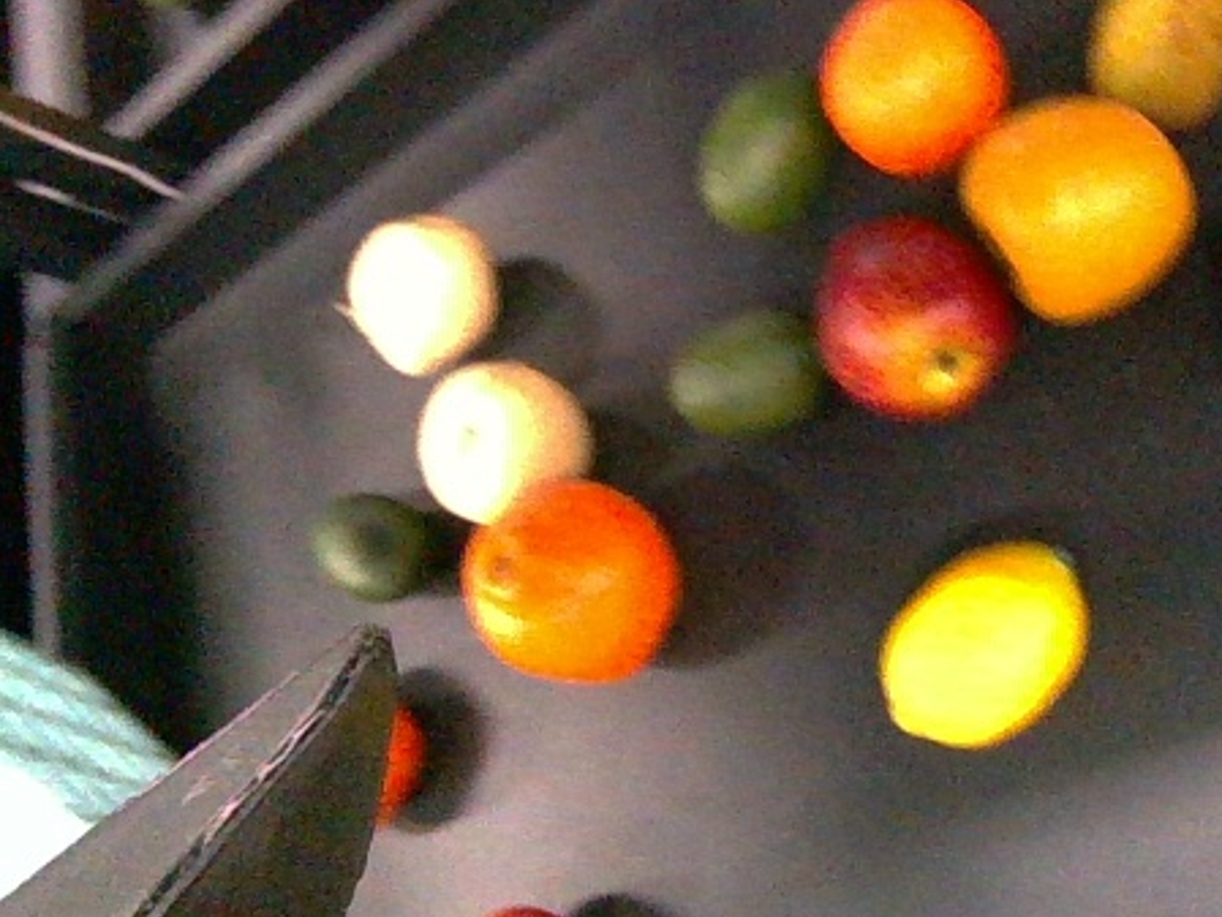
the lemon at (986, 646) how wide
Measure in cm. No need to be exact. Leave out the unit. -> 6
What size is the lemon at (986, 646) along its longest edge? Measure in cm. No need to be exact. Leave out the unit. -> 9
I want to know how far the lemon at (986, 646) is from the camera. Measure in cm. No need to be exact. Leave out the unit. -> 39
